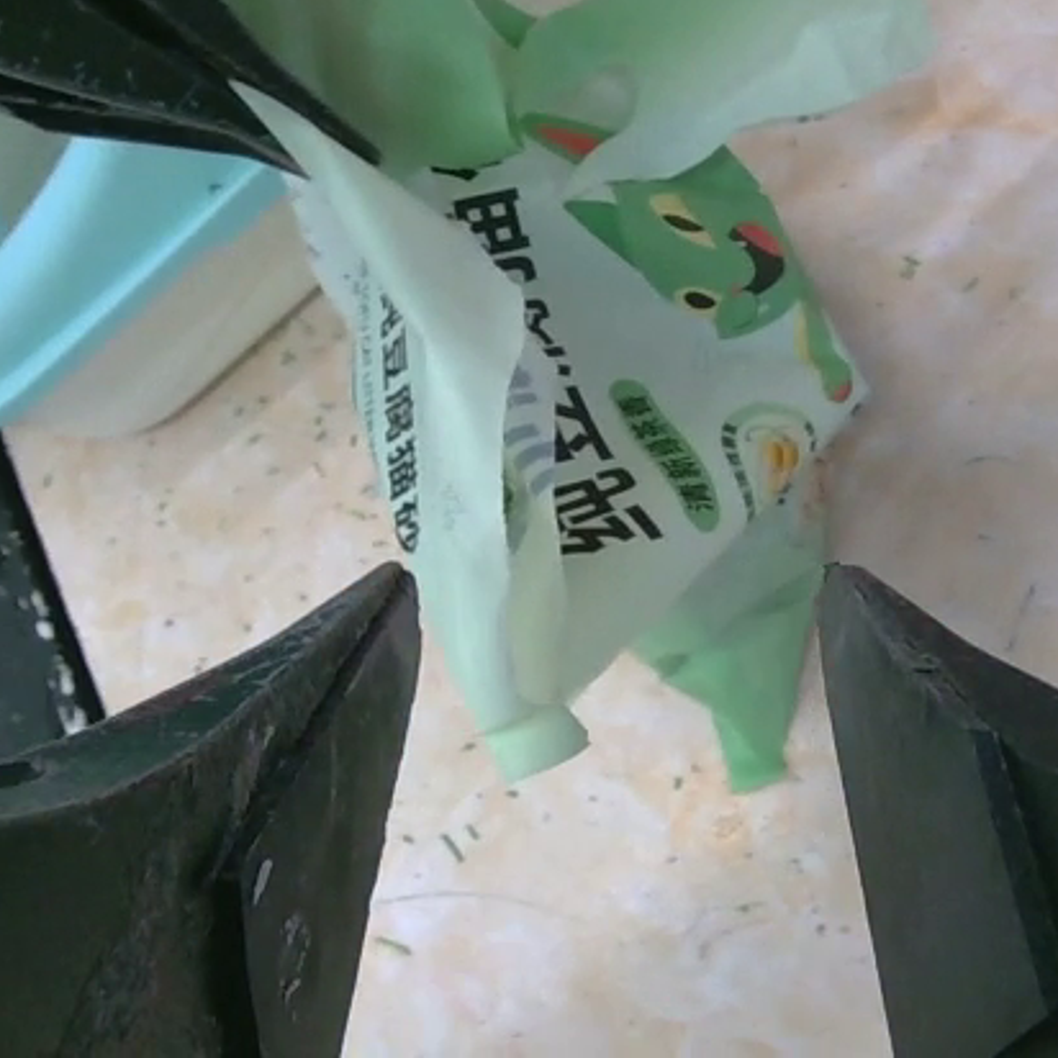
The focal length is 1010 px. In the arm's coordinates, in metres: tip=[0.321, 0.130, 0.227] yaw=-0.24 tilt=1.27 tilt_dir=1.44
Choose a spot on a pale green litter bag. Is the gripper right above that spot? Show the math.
Pale green litter bag: pixel (607, 378)
Where the gripper would land: (848, 735)
Error right in the picture ≈ -0.035 m
Error up in the picture ≈ 0.076 m
Picture right, in the arm's axes = (cos(yaw), sin(yaw)) = (cos(-0.24), sin(-0.24)) = (0.971, -0.238)
Picture up, in the arm's axes = (-sin(yaw), cos(yaw)) = (0.238, 0.971)
Move = error right × picture right + error up × picture up = -0.035 × (0.971, -0.238) + 0.076 × (0.238, 0.971) = (-0.016, 0.082) m
Target = tip + move = (0.321, 0.130) + (-0.016, 0.082) = (0.305, 0.212) m
Length of the move = √((-0.016)² + 0.082²) = 0.084 m
Lined up (within 0.02 m)? 0.084 ≥ 0.02, so no
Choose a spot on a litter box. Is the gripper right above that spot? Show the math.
Litter box: pixel (29, 276)
Where the gripper would land: (848, 735)
Error right in the picture ≈ -0.293 m
Error up in the picture ≈ 0.174 m
Picture right, in the arm's axes = (cos(yaw), sin(yaw)) = (cos(-0.24), sin(-0.24)) = (0.971, -0.238)
Picture up, in the arm's axes = (-sin(yaw), cos(yaw)) = (0.238, 0.971)
Move = error right × picture right + error up × picture up = -0.293 × (0.971, -0.238) + 0.174 × (0.238, 0.971) = (-0.243, 0.239) m
Target = tip + move = (0.321, 0.130) + (-0.243, 0.239) = (0.078, 0.369) m
Length of the move = √((-0.243)² + 0.239²) = 0.341 m
Lined up (within 0.02 m)? 0.341 ≥ 0.02, so no
